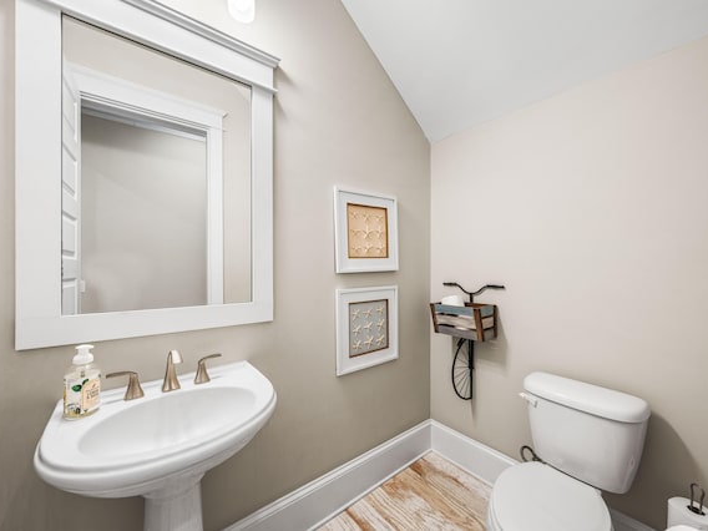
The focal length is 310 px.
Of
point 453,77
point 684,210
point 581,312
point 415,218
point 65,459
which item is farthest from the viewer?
point 415,218

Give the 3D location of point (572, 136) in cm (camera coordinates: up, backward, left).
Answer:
(58, -137, -98)

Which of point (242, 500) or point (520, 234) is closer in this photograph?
point (242, 500)

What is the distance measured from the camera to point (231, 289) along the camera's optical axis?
1251 mm

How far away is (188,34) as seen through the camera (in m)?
1.16

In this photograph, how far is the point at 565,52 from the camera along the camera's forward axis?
1288 millimetres

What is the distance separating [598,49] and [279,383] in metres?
1.91

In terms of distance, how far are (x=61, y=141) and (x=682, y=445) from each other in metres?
2.31

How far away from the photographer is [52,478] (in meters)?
0.66

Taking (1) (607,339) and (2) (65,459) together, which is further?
(1) (607,339)

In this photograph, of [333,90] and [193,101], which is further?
[333,90]

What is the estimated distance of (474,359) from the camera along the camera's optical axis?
69.4 inches

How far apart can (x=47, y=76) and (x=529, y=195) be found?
6.08 feet

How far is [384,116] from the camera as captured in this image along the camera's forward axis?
5.72ft

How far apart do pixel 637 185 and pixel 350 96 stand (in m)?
1.32

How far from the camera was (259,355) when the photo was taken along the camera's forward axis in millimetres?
1312

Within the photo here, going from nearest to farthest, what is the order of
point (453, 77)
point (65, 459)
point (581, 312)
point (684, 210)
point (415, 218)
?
point (65, 459), point (684, 210), point (581, 312), point (453, 77), point (415, 218)

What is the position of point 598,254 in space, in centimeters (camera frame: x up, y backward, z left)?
(4, -129, -104)

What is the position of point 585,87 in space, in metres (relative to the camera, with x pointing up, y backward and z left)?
(0.77, -1.33, -1.01)

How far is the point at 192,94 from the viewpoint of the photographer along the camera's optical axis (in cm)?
120

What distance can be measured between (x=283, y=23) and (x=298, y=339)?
1.40 meters

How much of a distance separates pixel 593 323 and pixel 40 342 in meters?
1.97

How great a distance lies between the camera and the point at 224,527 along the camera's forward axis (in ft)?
4.03
